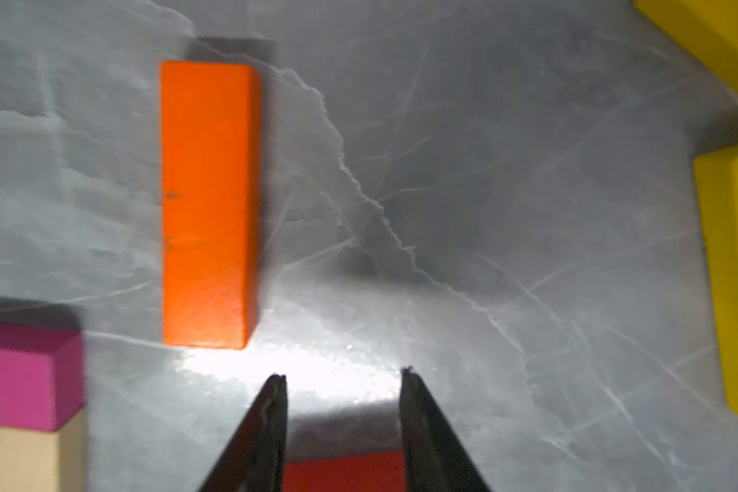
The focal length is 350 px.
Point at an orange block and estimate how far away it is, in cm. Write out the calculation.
Location: (208, 92)
Edges: (210, 63), (210, 347)
Size in pixels = 347 - 63 = 284 px
Physical size ~ 8.9 cm
Depth = focal length * physical size / size in pixels = 350 * 8.9 / 284 = 11.0 cm
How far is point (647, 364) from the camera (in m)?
0.130
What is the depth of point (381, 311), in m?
0.133
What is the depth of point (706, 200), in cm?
11.9
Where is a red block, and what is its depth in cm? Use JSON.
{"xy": [347, 486], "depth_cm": 12.9}
